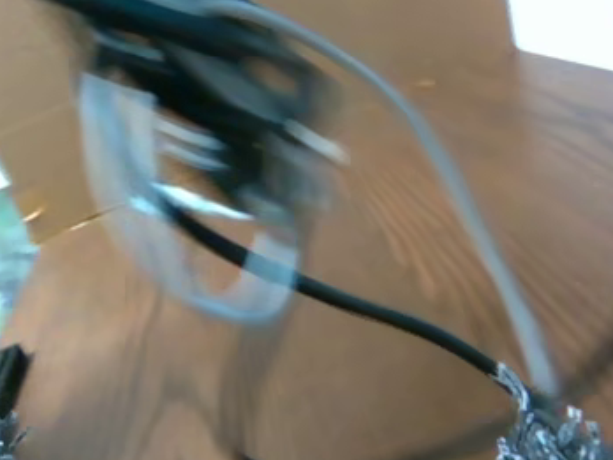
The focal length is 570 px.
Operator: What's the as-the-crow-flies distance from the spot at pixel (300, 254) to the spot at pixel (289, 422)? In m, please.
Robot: Estimated: 0.223 m.
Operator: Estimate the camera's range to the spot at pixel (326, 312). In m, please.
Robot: I'd estimate 0.484 m.
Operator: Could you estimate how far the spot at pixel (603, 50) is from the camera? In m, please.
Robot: Roughly 0.745 m.
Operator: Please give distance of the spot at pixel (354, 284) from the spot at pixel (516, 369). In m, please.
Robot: Roughly 0.166 m in a straight line.
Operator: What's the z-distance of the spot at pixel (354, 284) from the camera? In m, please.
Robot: Around 0.507 m.
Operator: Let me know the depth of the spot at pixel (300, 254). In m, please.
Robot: The spot at pixel (300, 254) sits about 0.583 m away.
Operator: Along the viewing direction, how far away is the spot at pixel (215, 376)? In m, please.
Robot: Looks like 0.454 m.
